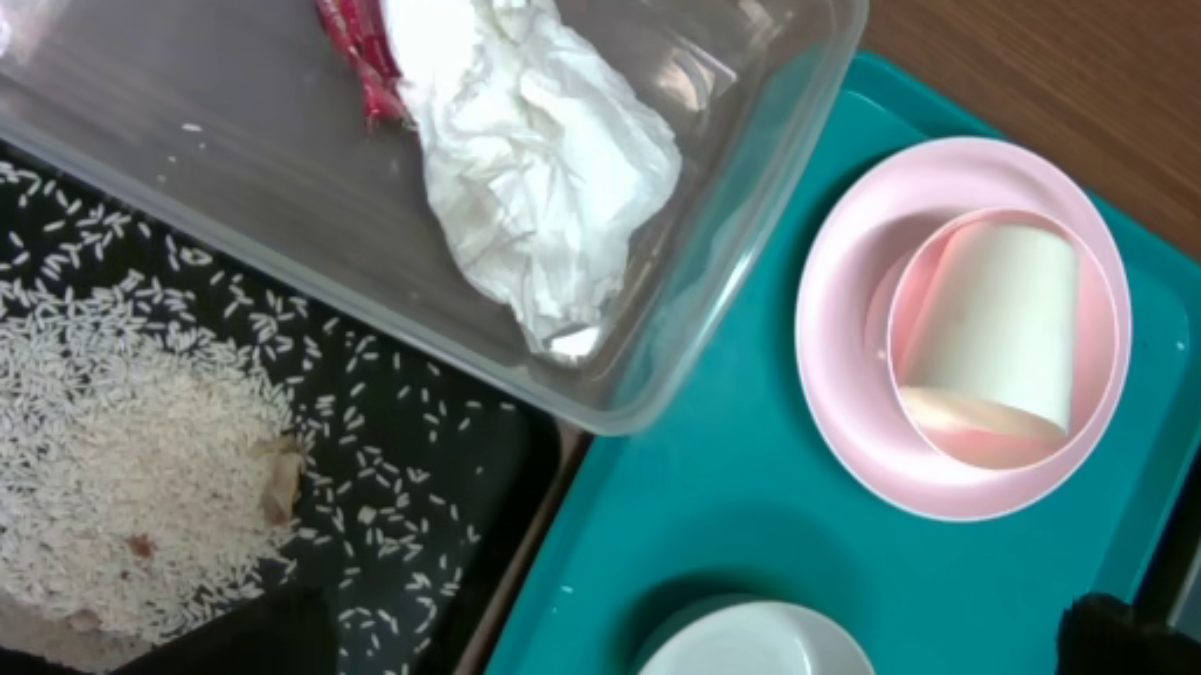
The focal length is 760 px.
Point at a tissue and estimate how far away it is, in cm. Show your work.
Position in the image: (550, 152)
Endpoints: (429, 200), (599, 57)
Size in pixels = √((599 - 429)² + (200 - 57)²) = 222 px
Actual size ≈ 8.6 cm
Depth = focal length · actual size / size in pixels = 760 · 8.6 / 222 = 29.4 cm
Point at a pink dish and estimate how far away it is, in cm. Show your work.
Position in the image: (956, 176)
Endpoints: (963, 138), (963, 519)
Size in pixels = 519 - 138 = 381 px
Actual size ≈ 18.8 cm
Depth = focal length · actual size / size in pixels = 760 · 18.8 / 381 = 37.5 cm
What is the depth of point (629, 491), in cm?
35.1
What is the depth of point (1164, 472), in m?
0.42
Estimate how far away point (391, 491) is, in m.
0.32
